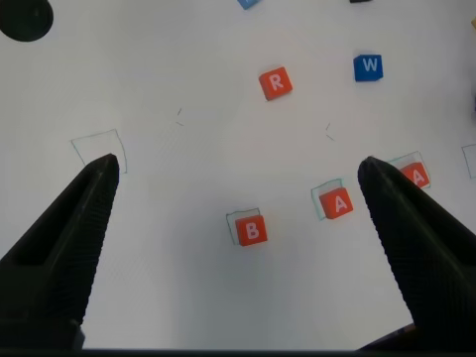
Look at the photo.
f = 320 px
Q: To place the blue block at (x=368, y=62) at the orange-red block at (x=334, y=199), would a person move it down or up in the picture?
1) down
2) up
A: 1
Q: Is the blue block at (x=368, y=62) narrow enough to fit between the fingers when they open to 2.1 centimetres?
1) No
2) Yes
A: 1
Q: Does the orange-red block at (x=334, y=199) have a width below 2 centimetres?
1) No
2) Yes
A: 1
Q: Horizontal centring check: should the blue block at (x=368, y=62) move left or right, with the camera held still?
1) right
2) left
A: 2
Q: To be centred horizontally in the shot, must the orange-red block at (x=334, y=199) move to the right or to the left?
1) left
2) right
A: 1
